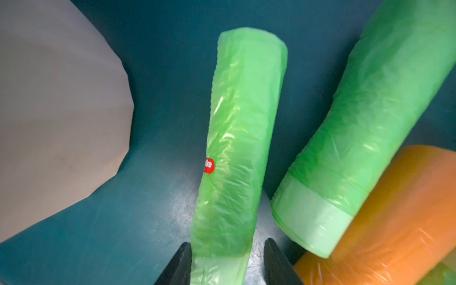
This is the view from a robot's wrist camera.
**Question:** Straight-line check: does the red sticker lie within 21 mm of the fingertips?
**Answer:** No

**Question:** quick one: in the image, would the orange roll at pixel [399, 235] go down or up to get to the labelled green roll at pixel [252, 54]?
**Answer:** Up

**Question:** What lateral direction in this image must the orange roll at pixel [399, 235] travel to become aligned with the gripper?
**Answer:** Left

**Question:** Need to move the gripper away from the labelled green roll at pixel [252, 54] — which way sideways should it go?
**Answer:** Left

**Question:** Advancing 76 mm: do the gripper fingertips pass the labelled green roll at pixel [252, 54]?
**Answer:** Yes

